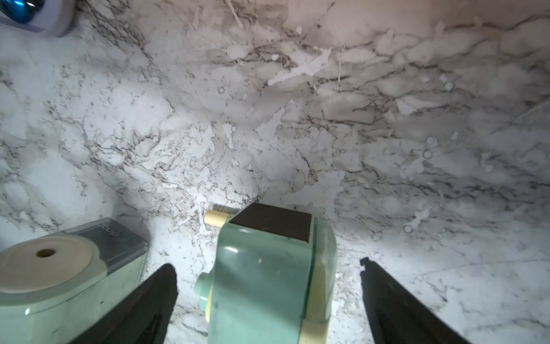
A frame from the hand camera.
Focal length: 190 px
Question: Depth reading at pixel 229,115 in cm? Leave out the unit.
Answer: 15.8

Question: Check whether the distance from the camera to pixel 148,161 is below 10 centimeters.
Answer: No

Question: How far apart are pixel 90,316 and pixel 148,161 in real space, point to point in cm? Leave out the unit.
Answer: 12.1

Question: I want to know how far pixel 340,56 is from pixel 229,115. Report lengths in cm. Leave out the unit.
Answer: 9.2

